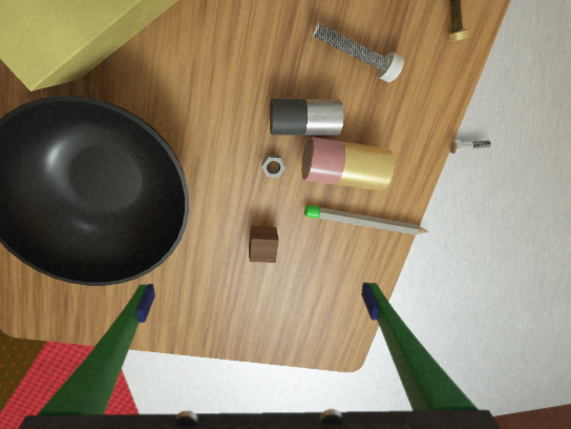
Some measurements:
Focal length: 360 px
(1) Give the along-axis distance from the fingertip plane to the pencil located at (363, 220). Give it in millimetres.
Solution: around 145 millimetres
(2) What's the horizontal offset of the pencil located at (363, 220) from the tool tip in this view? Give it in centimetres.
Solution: right by 8.8 centimetres
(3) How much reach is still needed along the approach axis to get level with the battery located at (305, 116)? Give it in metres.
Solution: around 0.127 metres
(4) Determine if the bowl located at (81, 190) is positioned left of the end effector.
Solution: yes
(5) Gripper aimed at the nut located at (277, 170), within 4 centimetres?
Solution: yes
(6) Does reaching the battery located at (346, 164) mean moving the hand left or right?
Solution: right
